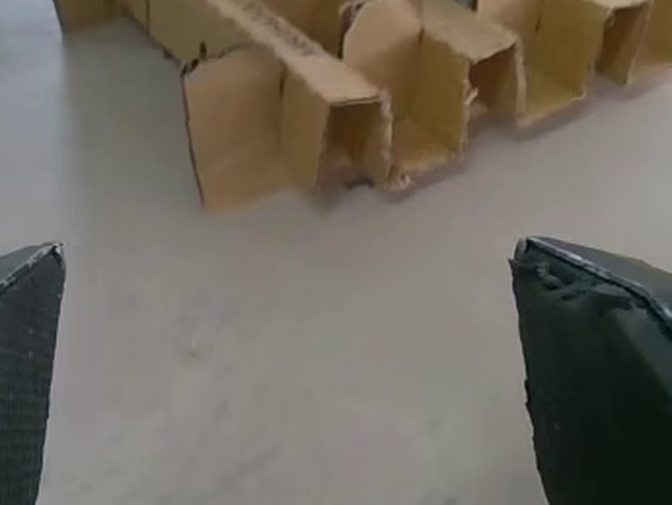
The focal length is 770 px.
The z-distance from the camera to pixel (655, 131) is 236 mm.
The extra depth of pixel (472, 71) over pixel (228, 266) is 32 mm.
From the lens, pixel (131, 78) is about 259 mm away.
